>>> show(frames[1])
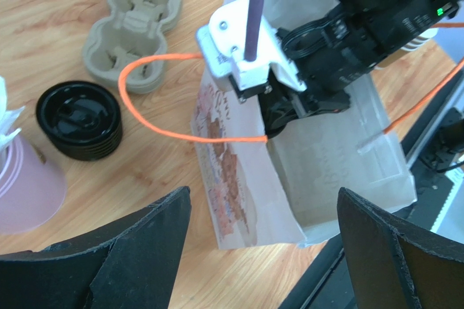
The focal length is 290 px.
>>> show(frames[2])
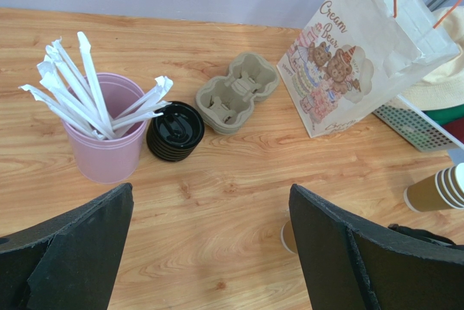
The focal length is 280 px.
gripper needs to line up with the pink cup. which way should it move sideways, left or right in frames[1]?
left
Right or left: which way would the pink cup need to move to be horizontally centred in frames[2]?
right
